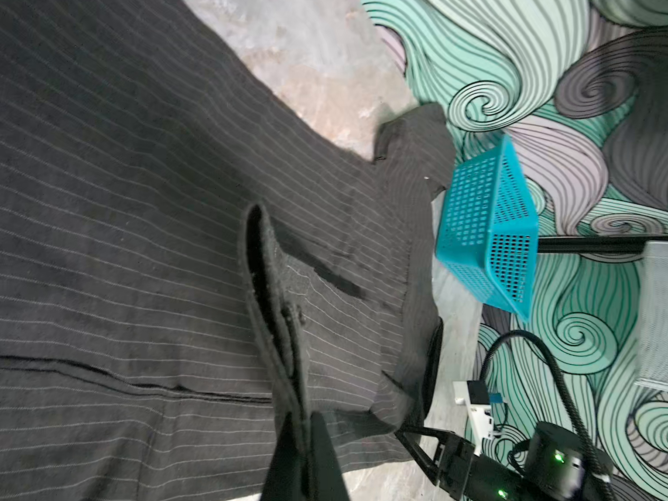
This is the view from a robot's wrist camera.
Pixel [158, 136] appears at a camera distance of 0.222 m.
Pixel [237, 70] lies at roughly 0.277 m from the camera.
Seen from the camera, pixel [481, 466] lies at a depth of 0.399 m.
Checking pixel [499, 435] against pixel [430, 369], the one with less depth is pixel [430, 369].
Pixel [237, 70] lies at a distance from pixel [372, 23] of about 0.271 m.
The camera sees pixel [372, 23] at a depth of 0.447 m.
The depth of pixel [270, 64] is 0.307 m.
